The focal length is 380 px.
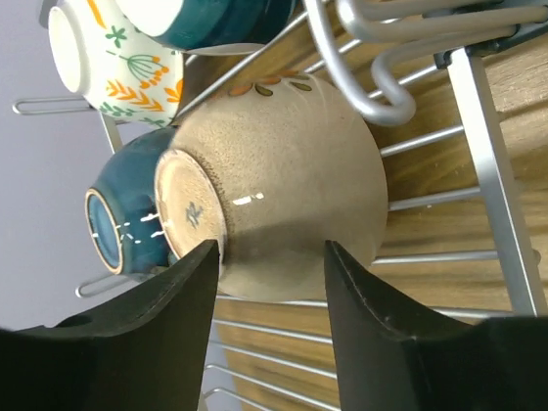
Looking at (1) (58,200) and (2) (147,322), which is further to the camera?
(1) (58,200)

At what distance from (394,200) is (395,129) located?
0.130 ft

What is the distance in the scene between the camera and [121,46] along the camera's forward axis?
243 mm

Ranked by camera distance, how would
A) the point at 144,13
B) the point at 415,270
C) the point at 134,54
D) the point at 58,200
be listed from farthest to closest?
the point at 58,200 > the point at 134,54 > the point at 415,270 > the point at 144,13

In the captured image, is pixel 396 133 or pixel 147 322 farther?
pixel 396 133

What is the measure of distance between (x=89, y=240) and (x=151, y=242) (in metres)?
0.212

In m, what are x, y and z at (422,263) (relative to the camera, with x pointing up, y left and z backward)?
(-0.033, -0.083, -0.211)

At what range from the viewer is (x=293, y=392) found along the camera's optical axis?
348 millimetres

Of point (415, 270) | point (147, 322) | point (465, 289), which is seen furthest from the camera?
point (415, 270)

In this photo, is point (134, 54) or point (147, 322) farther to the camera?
point (134, 54)

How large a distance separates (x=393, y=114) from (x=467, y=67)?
0.046m

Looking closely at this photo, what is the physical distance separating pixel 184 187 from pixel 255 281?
5.0cm

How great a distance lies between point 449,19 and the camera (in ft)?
0.276

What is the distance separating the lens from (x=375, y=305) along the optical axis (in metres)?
0.083

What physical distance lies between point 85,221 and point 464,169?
1.233ft

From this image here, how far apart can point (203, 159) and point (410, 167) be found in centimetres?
11.2

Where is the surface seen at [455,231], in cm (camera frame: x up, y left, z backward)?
(-1.3, -9.2, -19.1)

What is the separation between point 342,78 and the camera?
0.079 m

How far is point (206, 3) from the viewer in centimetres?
15.2

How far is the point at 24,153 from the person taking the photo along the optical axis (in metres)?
0.389

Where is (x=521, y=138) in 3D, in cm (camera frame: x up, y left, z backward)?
(2.9, -10.5, -15.8)

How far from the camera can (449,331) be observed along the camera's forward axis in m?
0.067

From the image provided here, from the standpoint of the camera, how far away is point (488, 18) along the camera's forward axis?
89 mm
